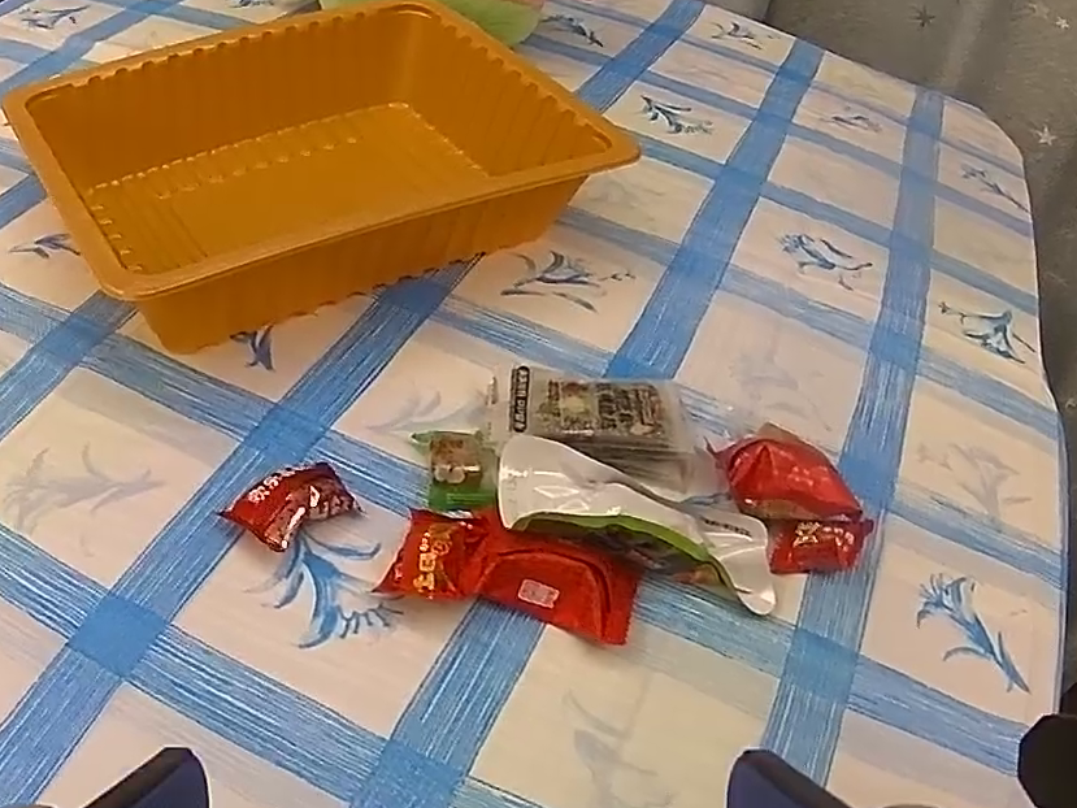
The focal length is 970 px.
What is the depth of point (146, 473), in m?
0.376
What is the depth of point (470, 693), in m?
0.332
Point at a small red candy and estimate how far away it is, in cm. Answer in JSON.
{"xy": [281, 505], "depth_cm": 35.7}
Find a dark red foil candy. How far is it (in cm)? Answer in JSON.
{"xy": [807, 546], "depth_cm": 37.3}
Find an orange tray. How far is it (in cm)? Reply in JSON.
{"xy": [251, 177], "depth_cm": 51.4}
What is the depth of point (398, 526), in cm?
37.4
